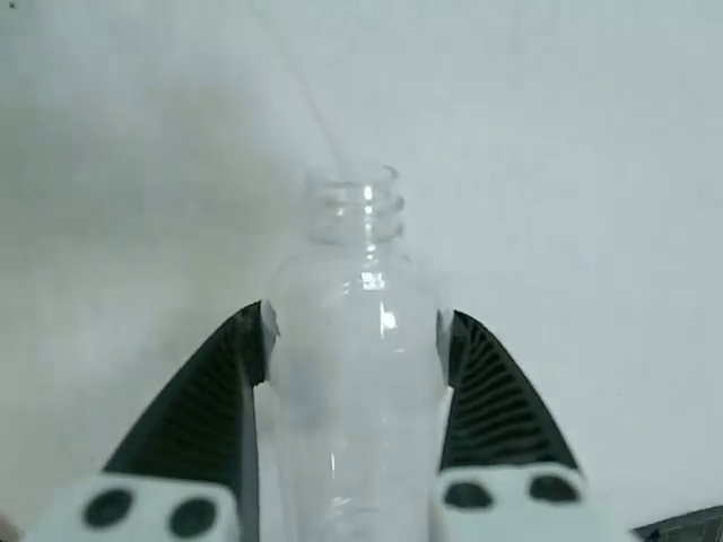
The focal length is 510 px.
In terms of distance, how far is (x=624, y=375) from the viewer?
0.20 metres

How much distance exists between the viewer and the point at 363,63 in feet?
0.48

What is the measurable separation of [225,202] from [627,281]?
0.486 feet

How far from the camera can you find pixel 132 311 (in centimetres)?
15.5

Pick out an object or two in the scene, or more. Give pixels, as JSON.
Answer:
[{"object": "capless bottle", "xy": [356, 374]}]

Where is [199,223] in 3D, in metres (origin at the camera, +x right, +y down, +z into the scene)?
(-0.050, -0.014, 0.150)

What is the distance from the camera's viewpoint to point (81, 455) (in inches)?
6.43

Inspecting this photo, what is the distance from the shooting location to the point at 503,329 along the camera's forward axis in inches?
7.29

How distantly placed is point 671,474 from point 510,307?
0.12 metres

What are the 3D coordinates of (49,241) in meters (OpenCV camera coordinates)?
(-0.091, -0.009, 0.145)

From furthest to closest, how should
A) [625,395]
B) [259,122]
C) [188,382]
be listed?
[625,395] → [259,122] → [188,382]

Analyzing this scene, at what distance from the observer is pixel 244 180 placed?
14.9 centimetres

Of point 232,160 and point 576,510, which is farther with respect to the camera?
point 232,160

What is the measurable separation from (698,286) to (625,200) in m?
0.05

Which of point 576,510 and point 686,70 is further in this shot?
point 686,70

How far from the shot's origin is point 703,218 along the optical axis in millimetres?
193

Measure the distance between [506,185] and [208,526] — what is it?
13.4cm

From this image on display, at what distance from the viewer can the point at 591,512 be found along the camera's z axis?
7.4 centimetres
